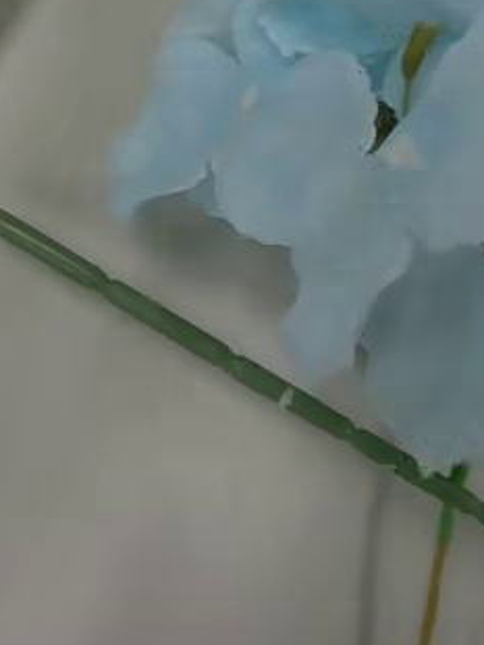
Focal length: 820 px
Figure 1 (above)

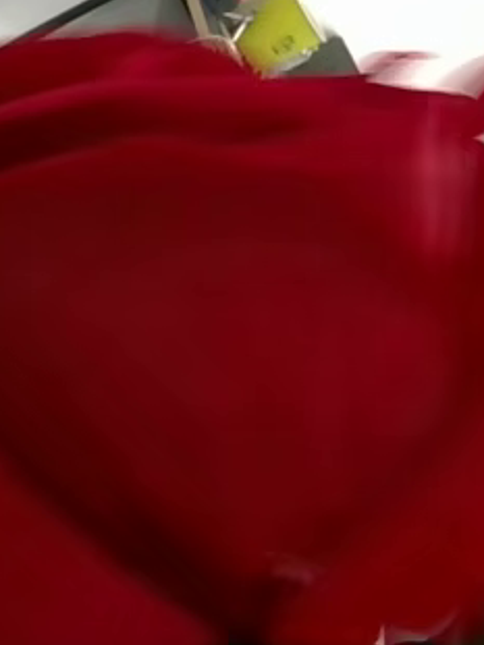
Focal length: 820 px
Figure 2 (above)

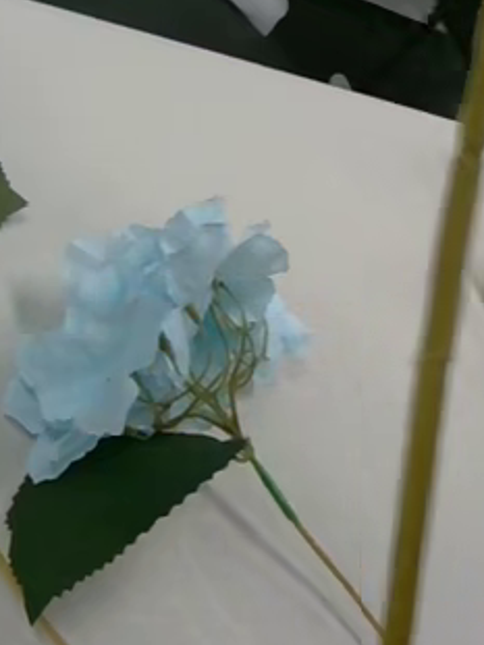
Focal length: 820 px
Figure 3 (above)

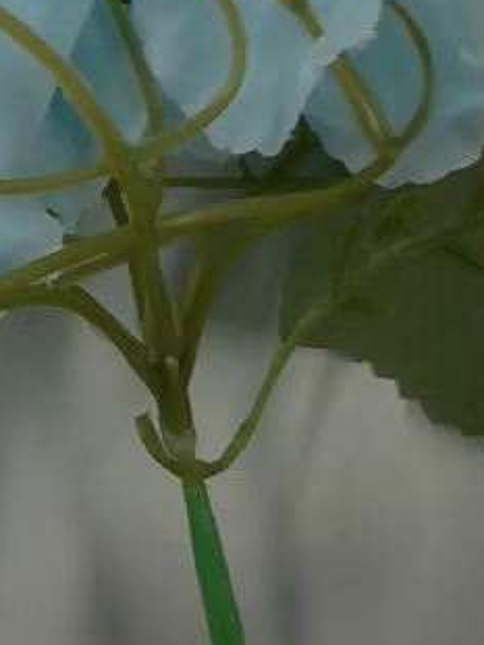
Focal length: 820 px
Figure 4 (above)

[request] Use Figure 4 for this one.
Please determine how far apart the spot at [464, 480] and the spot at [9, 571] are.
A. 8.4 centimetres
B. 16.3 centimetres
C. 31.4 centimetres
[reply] A
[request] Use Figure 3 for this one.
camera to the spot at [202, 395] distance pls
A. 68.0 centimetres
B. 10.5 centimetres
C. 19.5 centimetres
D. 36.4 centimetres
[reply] D
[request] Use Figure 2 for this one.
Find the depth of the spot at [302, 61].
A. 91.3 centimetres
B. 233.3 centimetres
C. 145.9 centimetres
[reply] B
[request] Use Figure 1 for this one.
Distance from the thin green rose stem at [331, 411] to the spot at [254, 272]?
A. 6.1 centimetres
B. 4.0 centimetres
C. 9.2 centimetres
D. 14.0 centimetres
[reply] B
